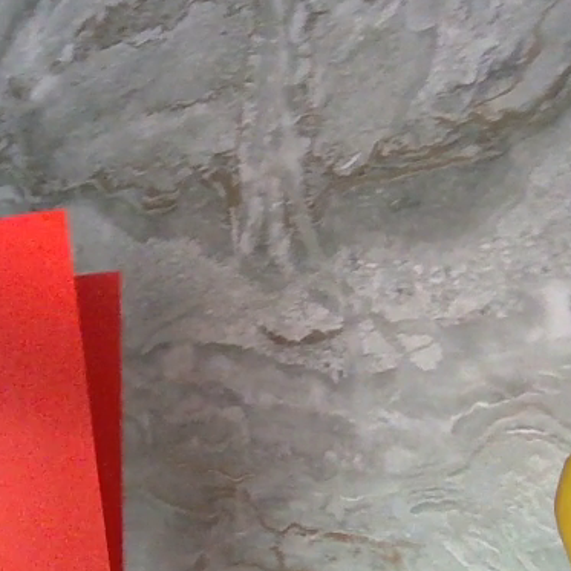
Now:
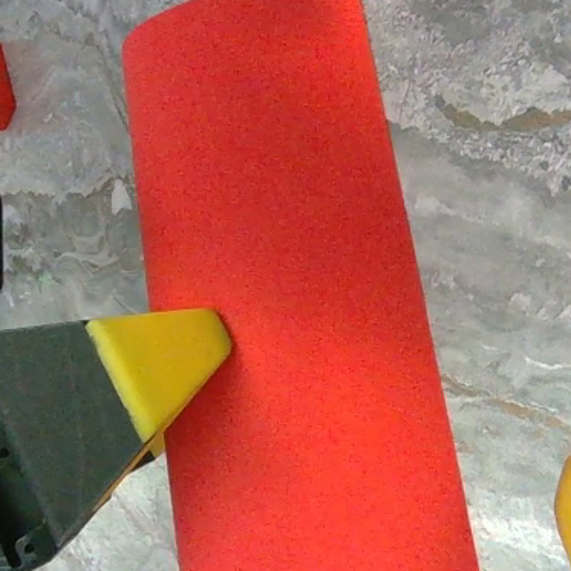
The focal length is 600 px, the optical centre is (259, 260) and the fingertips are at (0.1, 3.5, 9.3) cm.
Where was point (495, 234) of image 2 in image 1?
[309, 413]
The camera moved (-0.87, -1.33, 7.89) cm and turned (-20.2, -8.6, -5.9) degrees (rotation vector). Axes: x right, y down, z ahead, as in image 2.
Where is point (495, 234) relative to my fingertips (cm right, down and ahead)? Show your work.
Same point in image 1: (309, 413)
Lens distortion: small
Corrected for the turn = (309, 413) rotated by (20.2, 8.6, 5.9) degrees = (394, 208)
Shift in x = 394 − 495 = -101 px
Pixels from centre = 394 − 259 = 135 px
Depth = (focal length × move right − pixels from centre × move ahead) / shift = (600 × (-0.87) − 135 × 7.89) / (-101) = (-522 − 1065.15) / (-101) = -1587.15 / (-101) = 15.7 cm
Right of the camera = (x − centre x) × depth / focal length = (495 − 259) × 15.7 / 600 = 6.2 cm
Down from the camera = (y − centre y) × depth / focal length = (234 − 260) × 15.7 / 600 = -0.7 cm
From the fingertips = (right, down, depth) − fingertips = (6.2, -0.7, 15.7) − (0.1, 3.5, 9.3) = (6.1, -4.2, 6.4) cm
Would the fingertips close on that exact spot? no
